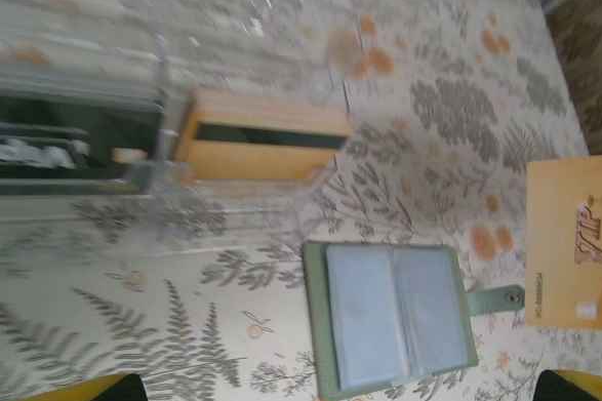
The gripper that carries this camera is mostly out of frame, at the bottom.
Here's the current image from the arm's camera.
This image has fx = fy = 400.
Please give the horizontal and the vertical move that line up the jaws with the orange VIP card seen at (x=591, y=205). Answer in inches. right by 4.6 inches; up by 0.4 inches
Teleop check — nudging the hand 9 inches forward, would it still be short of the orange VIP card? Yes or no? no
